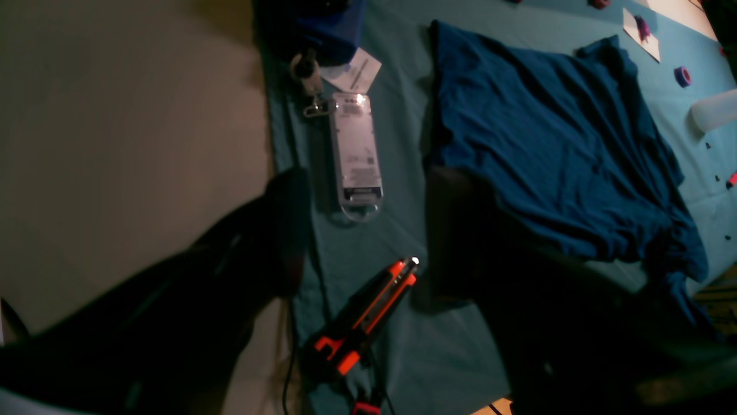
From the lens, the orange utility knife @ (374, 305) is about 322 millimetres away.
From the lens, the surface at (405, 85) is about 411 millimetres away.
From the viewpoint of this photo, the surface at (473, 100) is 443 millimetres away.
